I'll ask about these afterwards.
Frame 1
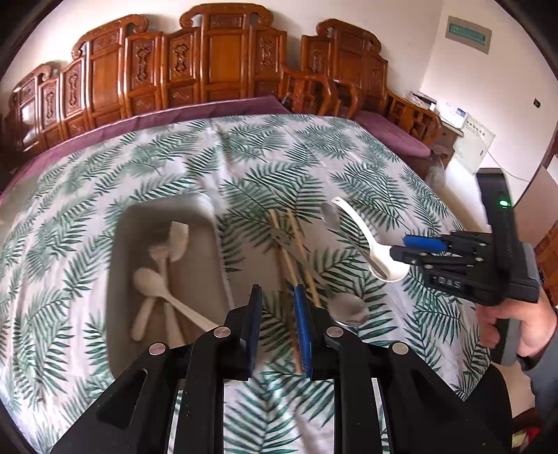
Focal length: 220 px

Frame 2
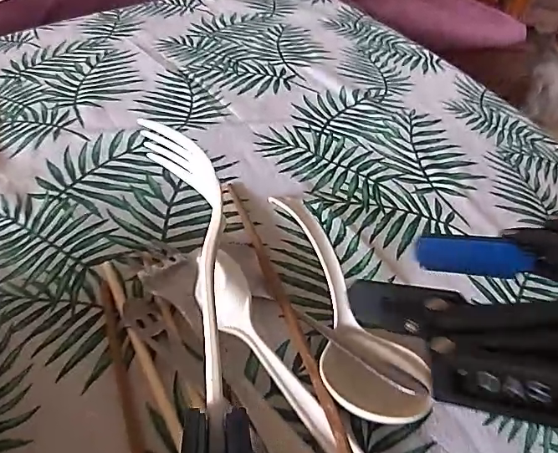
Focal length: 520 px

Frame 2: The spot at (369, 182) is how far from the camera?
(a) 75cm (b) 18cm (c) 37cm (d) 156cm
c
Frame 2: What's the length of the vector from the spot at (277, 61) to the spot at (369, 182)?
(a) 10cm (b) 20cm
b
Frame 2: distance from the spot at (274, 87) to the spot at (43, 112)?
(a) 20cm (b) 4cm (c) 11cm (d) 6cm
a
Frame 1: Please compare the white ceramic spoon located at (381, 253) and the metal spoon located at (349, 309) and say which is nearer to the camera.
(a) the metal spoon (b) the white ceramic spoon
a
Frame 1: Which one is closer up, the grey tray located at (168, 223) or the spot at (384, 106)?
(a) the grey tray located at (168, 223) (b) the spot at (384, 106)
a
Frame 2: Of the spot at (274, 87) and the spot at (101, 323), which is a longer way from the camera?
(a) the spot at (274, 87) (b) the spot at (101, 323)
a
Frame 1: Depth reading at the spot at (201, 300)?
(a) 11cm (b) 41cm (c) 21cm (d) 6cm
c
